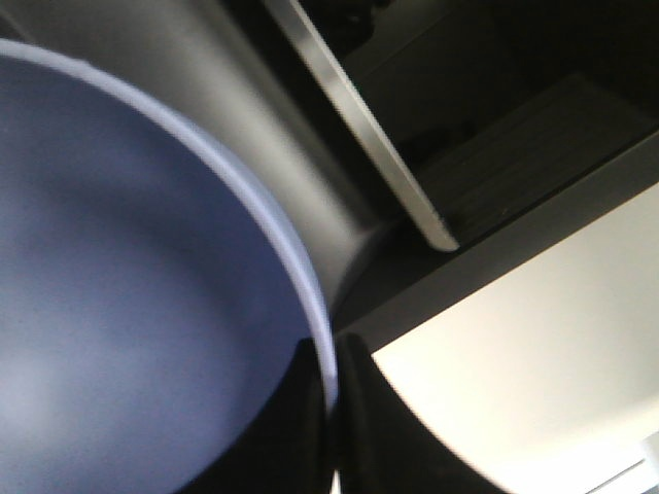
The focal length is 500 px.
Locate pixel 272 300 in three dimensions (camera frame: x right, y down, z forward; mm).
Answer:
(-18, 19, 150)

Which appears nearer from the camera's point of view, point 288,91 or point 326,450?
point 326,450

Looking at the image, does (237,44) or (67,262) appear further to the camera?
(237,44)

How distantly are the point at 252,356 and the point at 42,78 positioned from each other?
0.096m

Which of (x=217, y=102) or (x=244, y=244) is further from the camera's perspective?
(x=217, y=102)

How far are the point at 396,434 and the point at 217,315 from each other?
102 mm

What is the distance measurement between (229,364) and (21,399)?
0.244 ft

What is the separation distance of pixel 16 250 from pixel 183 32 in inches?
7.48

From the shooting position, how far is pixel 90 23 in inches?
11.15

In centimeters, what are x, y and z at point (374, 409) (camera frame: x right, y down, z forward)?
(0.7, 2.8, 8.2)

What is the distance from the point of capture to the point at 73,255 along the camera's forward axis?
17.3 centimetres

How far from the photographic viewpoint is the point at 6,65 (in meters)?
0.122

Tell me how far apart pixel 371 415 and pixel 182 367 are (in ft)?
0.350

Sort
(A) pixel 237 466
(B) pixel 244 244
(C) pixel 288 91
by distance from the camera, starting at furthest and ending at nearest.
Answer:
(C) pixel 288 91 > (B) pixel 244 244 > (A) pixel 237 466

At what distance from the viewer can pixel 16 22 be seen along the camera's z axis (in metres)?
0.264

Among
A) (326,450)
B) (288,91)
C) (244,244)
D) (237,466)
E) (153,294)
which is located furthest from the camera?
(288,91)

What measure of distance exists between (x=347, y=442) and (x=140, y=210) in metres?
0.109

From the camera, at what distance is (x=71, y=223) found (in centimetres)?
16.9

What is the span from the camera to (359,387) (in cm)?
8.9

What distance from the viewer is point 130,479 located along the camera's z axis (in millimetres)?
162

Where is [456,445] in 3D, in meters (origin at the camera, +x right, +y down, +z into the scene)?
(0.076, 0.129, 0.313)

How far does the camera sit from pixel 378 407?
0.272 feet

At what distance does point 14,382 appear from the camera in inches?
6.83
